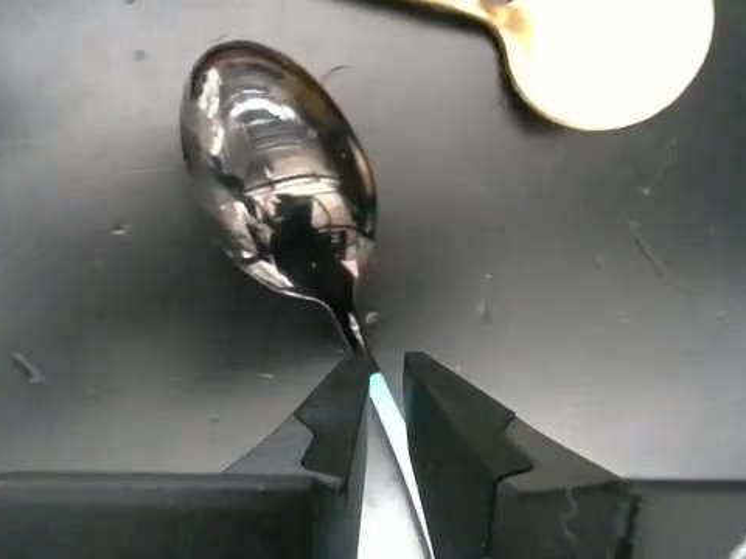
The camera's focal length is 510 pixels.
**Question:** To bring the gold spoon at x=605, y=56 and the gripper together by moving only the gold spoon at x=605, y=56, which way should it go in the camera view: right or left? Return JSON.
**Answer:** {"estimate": "left"}

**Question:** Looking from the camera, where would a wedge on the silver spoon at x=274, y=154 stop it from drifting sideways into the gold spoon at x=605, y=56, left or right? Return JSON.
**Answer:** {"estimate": "right"}

